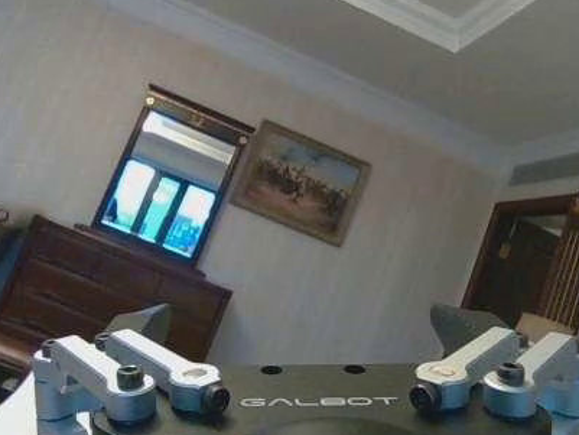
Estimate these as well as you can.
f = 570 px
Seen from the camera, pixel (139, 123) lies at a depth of 3.6 m.
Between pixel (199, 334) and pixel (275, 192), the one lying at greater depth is pixel (275, 192).
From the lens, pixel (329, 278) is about 3.8 m away.
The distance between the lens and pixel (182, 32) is 3.7 m.
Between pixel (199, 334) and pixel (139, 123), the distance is 1.4 m.
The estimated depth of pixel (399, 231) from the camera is 3.9 m.
